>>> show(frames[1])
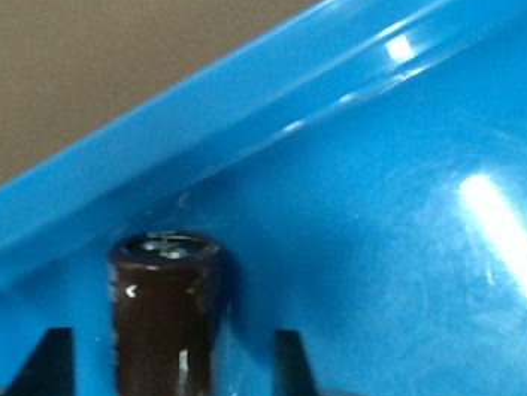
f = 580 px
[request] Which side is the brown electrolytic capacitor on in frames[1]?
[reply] left
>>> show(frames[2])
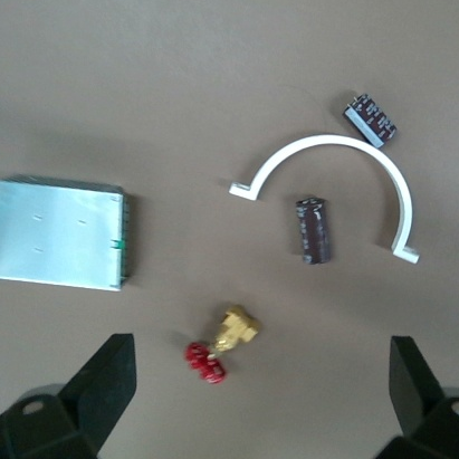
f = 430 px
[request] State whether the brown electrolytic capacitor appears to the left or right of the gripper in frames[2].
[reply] right
